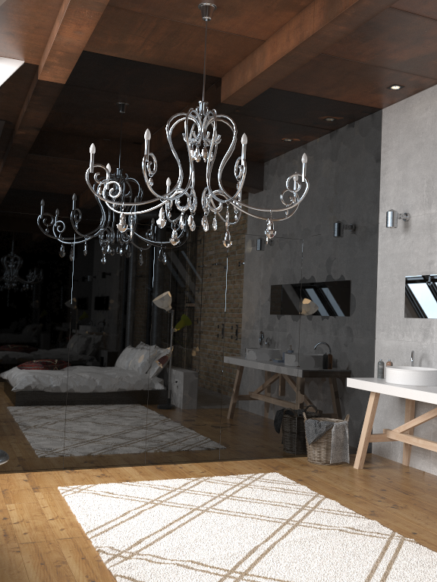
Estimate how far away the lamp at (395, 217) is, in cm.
611.8
